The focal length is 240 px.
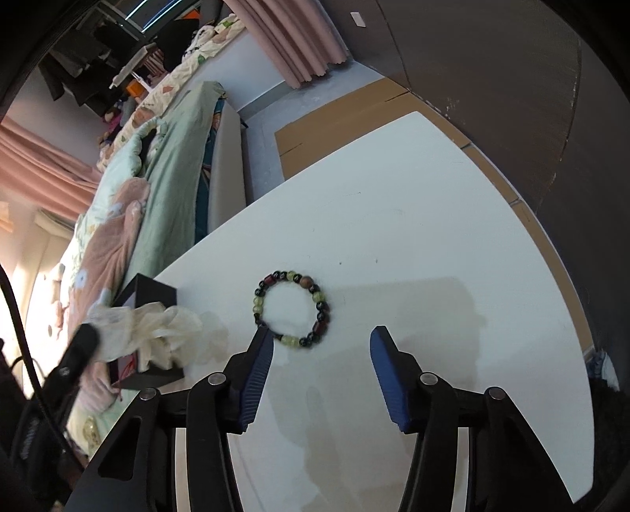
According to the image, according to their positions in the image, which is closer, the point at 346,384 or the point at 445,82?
the point at 346,384

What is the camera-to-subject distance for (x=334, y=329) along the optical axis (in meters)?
0.159

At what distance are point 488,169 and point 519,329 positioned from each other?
68.6cm

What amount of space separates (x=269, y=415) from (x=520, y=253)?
8.13 inches

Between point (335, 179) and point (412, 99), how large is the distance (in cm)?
93.2

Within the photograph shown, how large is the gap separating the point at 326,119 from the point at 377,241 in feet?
3.419

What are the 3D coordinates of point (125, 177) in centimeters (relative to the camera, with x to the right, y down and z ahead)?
(-60.9, -29.5, 54.3)

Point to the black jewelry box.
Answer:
(151,297)

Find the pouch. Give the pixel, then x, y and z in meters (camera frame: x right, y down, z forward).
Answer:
[157, 331], at (-0.134, 0.050, 0.166)

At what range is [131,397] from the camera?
10.13 inches

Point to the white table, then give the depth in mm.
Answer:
(414, 221), 156 mm

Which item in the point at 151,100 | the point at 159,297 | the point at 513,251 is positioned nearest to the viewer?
the point at 513,251

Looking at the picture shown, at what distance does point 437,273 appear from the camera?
0.137 m

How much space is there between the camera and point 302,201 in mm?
212

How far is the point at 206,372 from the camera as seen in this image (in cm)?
19.9

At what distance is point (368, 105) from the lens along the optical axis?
869mm

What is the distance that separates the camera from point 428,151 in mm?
165

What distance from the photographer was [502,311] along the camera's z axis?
0.110m

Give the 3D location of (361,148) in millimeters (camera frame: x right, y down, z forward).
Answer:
(39, -113, 200)

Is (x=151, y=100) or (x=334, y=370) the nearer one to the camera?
(x=334, y=370)
